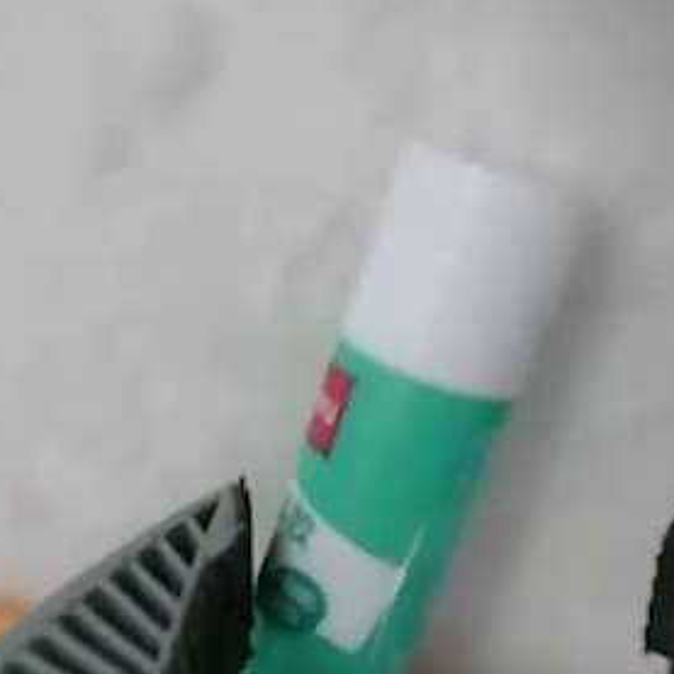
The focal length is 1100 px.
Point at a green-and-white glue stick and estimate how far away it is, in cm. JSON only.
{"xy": [458, 293], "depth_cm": 12.3}
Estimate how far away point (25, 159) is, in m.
0.132
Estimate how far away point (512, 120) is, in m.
0.125
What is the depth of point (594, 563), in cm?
14.7
